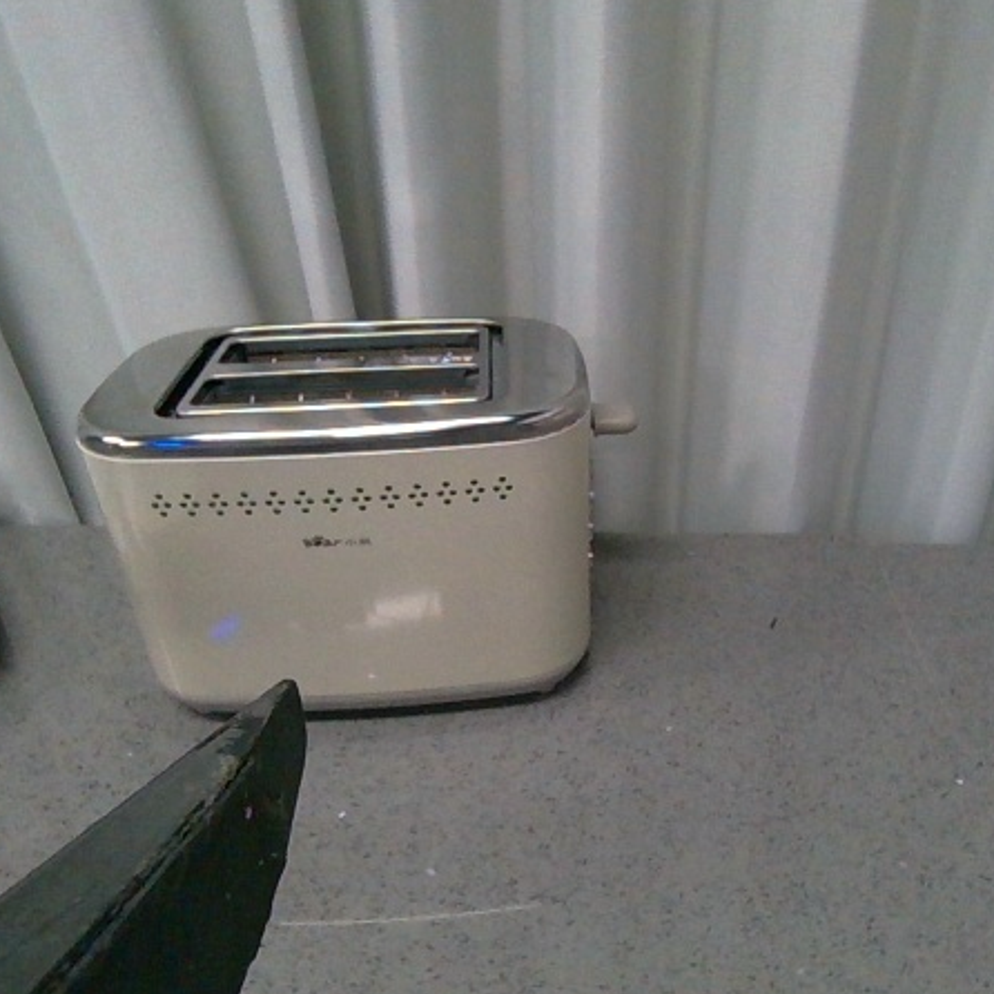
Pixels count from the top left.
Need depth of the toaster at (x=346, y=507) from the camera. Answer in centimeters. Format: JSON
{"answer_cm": 42.4}
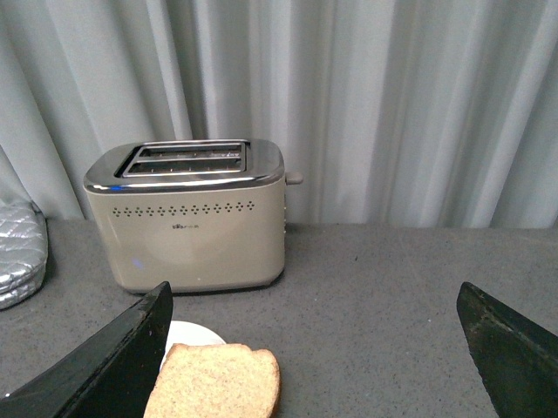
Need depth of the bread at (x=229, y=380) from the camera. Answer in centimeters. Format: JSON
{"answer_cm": 35.4}
